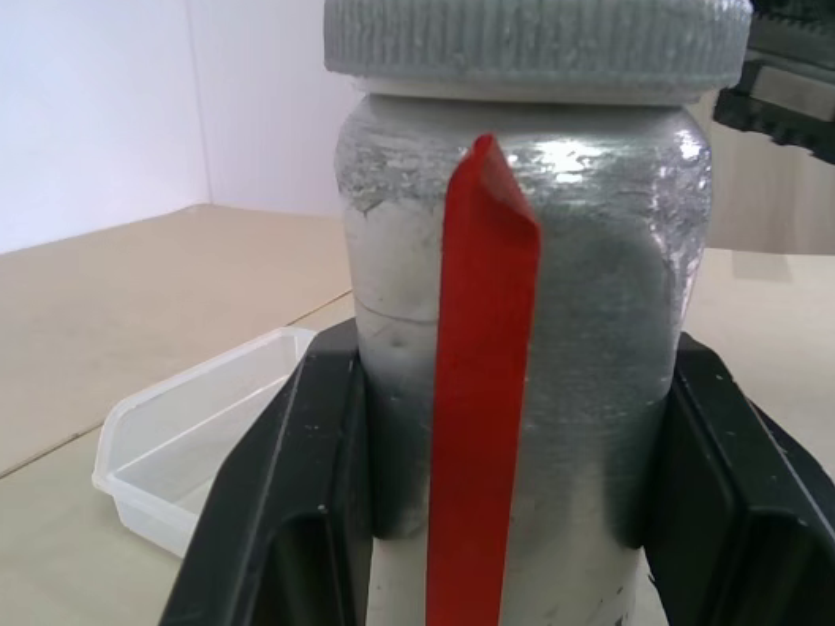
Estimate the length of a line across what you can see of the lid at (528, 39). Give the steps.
True size ~ 4.3 cm
Edge pixels: (324, 35), (745, 45)
Apparent size = sqrt((745 - 324)**2 + (45 - 35)**2) = 421 px
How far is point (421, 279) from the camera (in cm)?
6.5
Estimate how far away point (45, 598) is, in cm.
19.1
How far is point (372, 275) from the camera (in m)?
0.068
